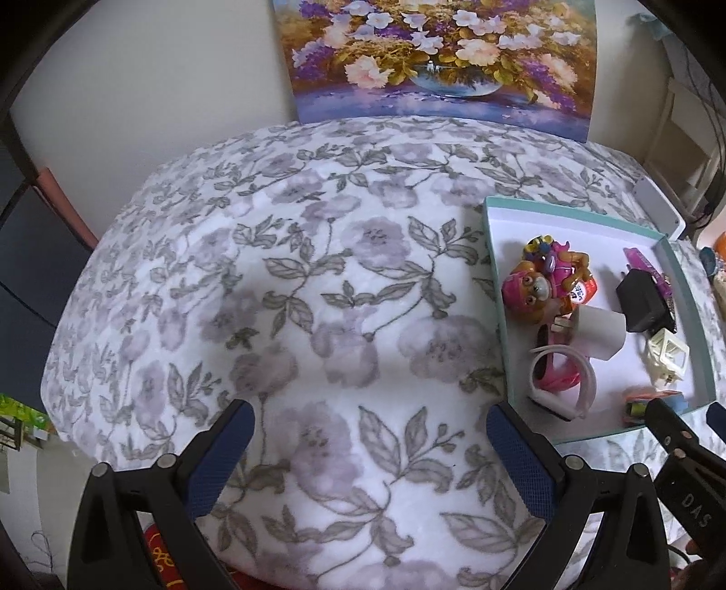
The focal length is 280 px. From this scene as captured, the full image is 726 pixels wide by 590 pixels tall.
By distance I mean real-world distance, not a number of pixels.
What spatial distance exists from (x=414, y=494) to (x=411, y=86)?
0.57 m

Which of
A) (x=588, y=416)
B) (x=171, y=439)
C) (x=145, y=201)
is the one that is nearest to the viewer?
(x=588, y=416)

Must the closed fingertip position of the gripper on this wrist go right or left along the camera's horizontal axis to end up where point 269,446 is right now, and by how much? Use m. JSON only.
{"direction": "left", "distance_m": 0.076}

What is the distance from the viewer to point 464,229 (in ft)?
0.86

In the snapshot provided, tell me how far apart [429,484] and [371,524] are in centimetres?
5.0

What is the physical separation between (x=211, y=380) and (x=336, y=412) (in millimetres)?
123

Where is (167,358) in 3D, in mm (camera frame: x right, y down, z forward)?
(-213, 41, 239)

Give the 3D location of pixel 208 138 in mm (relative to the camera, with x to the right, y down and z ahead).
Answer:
(-399, -457, 507)

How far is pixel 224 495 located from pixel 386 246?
10.58 inches

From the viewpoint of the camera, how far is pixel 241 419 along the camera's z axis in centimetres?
9.5

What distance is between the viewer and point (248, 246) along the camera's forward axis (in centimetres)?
29.4

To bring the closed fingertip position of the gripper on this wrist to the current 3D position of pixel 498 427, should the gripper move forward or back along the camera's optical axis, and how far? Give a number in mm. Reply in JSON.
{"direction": "back", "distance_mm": 33}

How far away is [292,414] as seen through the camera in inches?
7.89

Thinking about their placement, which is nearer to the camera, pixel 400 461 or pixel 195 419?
pixel 400 461

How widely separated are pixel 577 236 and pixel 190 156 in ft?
2.59

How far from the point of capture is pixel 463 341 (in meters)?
0.21

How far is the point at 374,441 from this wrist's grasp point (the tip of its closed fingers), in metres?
0.07

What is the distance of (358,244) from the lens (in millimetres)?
271

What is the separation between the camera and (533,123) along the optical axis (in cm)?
35.5

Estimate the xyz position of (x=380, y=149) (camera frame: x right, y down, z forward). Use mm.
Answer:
(17, -233, 331)

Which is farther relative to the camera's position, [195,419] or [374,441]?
[195,419]

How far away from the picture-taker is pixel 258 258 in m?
0.28

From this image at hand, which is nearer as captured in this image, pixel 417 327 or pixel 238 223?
pixel 417 327

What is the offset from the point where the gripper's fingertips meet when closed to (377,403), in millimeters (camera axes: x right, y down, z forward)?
(7, 27, 67)

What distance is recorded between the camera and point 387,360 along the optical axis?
21.2cm

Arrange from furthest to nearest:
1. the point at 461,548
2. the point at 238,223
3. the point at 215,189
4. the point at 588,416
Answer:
the point at 215,189 > the point at 238,223 > the point at 588,416 > the point at 461,548

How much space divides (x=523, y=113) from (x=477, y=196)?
11.46 inches
